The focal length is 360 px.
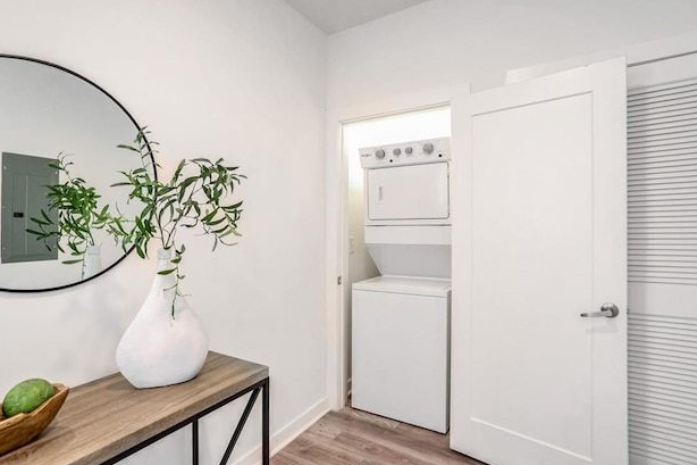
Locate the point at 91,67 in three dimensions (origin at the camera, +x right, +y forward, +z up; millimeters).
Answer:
(-932, 1302, 596)

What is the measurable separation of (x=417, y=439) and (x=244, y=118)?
2.14 meters

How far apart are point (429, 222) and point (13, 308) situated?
2.06 meters

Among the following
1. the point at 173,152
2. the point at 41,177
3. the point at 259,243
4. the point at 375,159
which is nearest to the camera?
the point at 41,177

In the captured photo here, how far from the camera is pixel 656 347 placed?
5.50 feet

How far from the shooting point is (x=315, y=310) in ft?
8.19

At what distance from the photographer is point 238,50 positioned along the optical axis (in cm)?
191

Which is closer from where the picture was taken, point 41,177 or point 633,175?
point 41,177

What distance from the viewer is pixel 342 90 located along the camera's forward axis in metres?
2.56

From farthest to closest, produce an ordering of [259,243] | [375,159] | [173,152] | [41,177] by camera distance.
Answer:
1. [375,159]
2. [259,243]
3. [173,152]
4. [41,177]

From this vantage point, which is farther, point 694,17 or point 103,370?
point 694,17

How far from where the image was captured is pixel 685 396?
161cm

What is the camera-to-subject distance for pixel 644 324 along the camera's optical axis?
171 centimetres

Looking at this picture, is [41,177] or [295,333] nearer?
[41,177]

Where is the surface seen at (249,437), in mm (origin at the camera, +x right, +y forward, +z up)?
(-533, 1906, -1096)

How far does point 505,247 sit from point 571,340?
1.72 feet

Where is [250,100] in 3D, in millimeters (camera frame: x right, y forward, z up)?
(-540, 1976, 723)

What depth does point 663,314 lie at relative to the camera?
5.44 feet

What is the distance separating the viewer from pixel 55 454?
84 centimetres

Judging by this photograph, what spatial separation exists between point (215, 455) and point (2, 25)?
1.86m

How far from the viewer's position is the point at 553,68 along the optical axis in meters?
1.88

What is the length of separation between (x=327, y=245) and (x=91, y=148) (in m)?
1.58

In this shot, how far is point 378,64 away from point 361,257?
1439 millimetres
